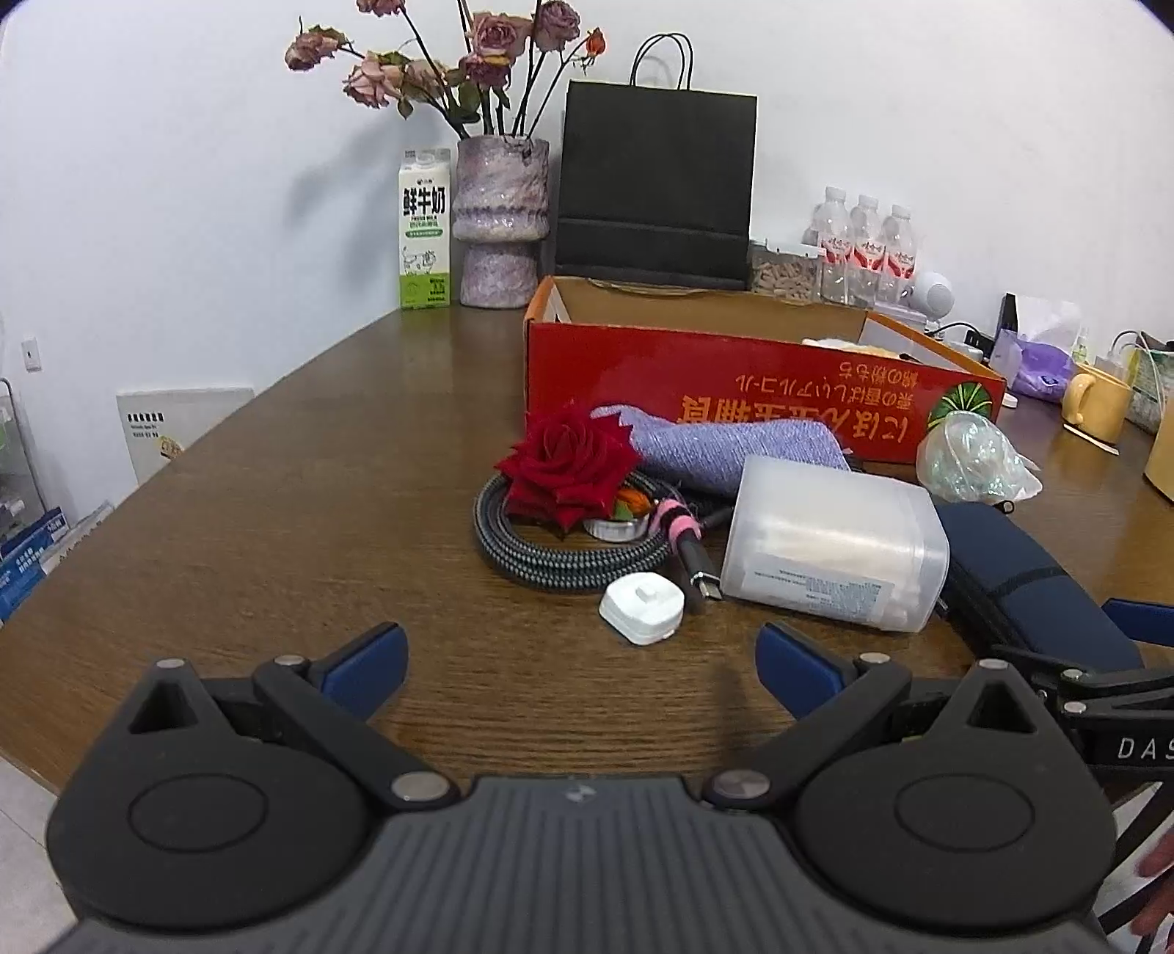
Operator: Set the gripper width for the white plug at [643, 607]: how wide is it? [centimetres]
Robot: Somewhere near 2.9 centimetres.
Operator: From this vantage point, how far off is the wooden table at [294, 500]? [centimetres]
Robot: 25.5 centimetres or so.
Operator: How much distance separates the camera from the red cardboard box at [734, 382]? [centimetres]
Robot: About 29.9 centimetres.
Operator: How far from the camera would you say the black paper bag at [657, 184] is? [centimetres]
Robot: It's about 63.1 centimetres away.
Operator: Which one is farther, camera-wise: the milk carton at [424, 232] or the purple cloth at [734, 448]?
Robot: The milk carton is the more distant one.
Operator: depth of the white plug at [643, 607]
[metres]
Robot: 0.187 metres, roughly.
